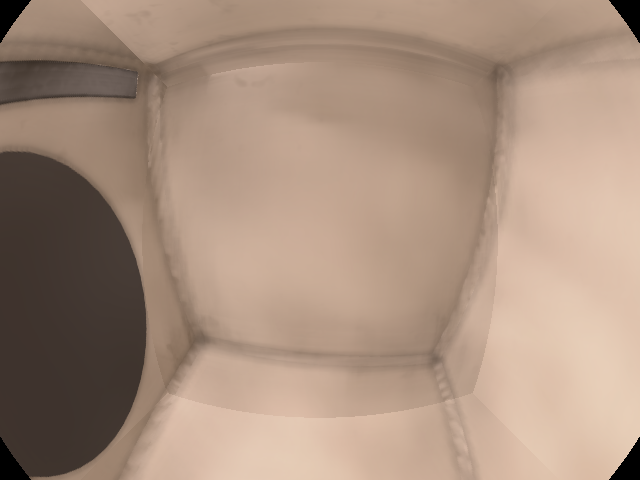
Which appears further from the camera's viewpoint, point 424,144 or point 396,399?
point 396,399

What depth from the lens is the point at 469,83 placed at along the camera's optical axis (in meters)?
0.247

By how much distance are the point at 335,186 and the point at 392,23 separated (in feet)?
0.866

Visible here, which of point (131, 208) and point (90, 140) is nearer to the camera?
point (90, 140)

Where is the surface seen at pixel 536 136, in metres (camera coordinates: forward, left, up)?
(0.194, -0.312, 0.149)

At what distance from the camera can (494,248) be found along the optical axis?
32.0cm

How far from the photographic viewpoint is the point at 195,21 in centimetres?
15.9

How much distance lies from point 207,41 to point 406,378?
77.2cm

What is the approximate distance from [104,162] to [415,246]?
53.4 centimetres

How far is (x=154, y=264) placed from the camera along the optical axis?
0.366m

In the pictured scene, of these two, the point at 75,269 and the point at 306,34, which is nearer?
the point at 75,269

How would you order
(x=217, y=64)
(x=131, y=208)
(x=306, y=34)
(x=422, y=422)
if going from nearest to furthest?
(x=306, y=34) < (x=217, y=64) < (x=131, y=208) < (x=422, y=422)

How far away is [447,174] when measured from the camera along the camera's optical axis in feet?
1.033

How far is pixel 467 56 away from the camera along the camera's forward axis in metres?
0.219

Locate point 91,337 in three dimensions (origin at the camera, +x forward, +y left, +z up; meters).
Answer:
(0.189, 0.340, -0.145)

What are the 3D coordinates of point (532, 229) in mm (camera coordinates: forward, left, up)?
(224, -307, 15)

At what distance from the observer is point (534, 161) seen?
209mm

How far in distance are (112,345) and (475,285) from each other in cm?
66.9

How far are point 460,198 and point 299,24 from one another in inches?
14.55

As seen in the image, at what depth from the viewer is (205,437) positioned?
281 millimetres

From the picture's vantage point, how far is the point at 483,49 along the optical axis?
7.22 inches

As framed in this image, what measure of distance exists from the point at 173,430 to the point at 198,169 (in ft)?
1.716

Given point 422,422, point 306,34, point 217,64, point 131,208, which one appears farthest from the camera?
point 422,422
